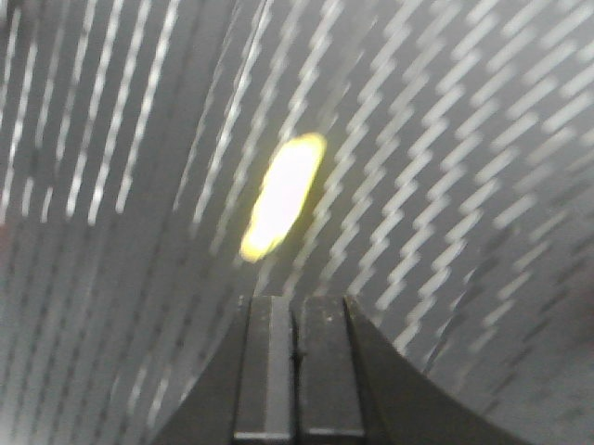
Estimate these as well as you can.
The scene depth at the black pegboard at column 445, row 139 is 226 mm.
A straight line from the black pegboard at column 445, row 139 to pixel column 172, row 362 would be 213 mm long.
In the real scene, pixel column 412, row 377 and pixel column 90, row 34 are separated by 273 mm, point to point.
Pixel column 567, row 48 appears at a camera distance of 210 mm.
The picture puts pixel column 412, row 377 at a depth of 76 mm.
The camera sees pixel column 172, row 362 at a depth of 294 mm.
In this image, the depth of pixel column 567, row 130 is roughly 214 mm.
Measured from the camera, pixel column 90, row 34 is 271 mm away.
